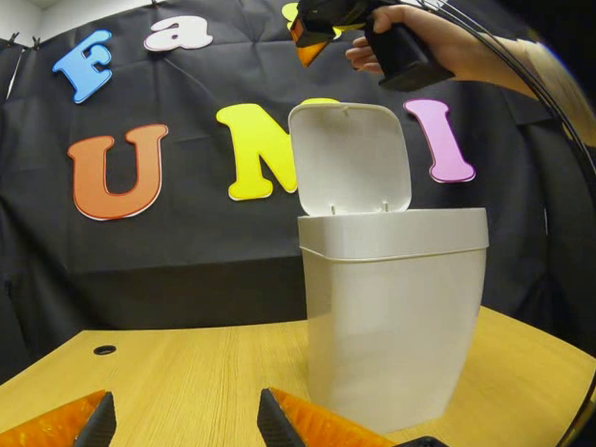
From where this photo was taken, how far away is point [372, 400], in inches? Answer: Somewhere near 9.8 inches.
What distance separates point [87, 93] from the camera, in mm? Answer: 684 millimetres from the camera.
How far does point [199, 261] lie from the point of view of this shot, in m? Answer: 0.687 metres from the camera.
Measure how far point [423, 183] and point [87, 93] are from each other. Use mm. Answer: Best guess: 994 millimetres.
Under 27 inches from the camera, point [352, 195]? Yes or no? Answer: yes
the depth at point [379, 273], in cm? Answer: Approximately 24.5 centimetres.
